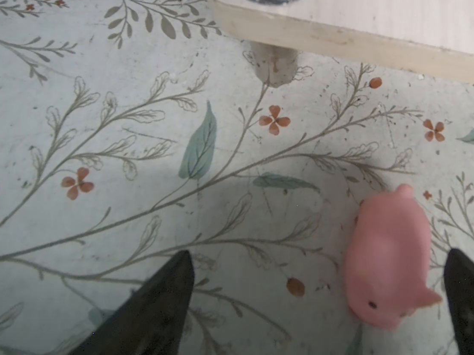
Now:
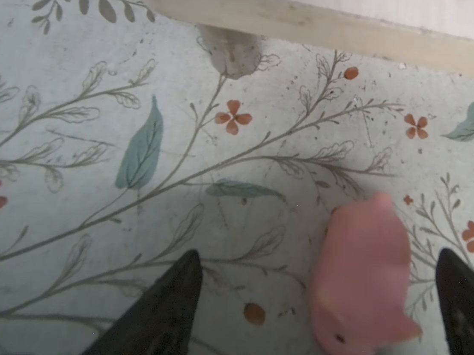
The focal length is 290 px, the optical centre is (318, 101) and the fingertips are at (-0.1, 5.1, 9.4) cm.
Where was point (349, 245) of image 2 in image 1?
[378, 228]
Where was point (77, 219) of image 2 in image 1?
[149, 202]
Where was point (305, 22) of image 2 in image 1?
[347, 42]
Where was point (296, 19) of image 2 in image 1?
[341, 40]
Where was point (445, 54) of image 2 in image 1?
[460, 68]
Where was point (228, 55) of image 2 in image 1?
[272, 67]
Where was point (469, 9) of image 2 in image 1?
out of view
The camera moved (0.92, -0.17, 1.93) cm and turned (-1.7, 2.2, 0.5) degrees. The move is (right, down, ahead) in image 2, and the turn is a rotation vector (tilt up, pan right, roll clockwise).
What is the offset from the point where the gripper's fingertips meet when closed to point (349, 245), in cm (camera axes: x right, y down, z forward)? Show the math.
In image 1: (378, 228)
Lens distortion: small
Without the rotation = (378, 228) rotated by (1.7, -2.2, -0.5) degrees = (367, 217)
Parallax in y = 217 − 245 = -28 px
Pixels from centre = 217 − 101 = 116 px
Depth = (focal length × move down − pixels from centre × move ahead) / parallax = (290 × (-0.17) − 116 × 1.93) / (-28) = (-49.3 − 223.88) / (-28) = -273.18 / (-28) = 9.8 cm
Right of the camera ≈ 1.0 cm
Down from the camera ≈ 4.5 cm
Offset = (right, down, depth) − fingertips = (1.0, 4.5, 9.8) − (-0.1, 5.1, 9.4) = (1.1, -0.6, 0.4) cm
Between the fingers? maybe
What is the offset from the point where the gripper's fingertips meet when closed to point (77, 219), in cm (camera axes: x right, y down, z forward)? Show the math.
In image 1: (149, 202)
Lens distortion: small
Without the rotation = (149, 202) rotated by (1.7, -2.2, -0.5) degrees = (136, 196)
Parallax in x = 136 − 77 = 59 px
Pixels from centre = 136 − 318 = -182 px
Depth = (focal length × move right − pixels from centre × move ahead) / parallax = (290 × 0.92 − (-182) × 1.93) / 59 = (266.8 − (-351.26)) / 59 = 618.06 / 59 = 10.5 cm
Right of the camera ≈ -8.8 cm
Down from the camera ≈ 4.0 cm
Offset = (right, down, depth) − fingertips = (-8.8, 4.0, 10.5) − (-0.1, 5.1, 9.4) = (-8.7, -1.1, 1.1) cm
Between the fingers? no
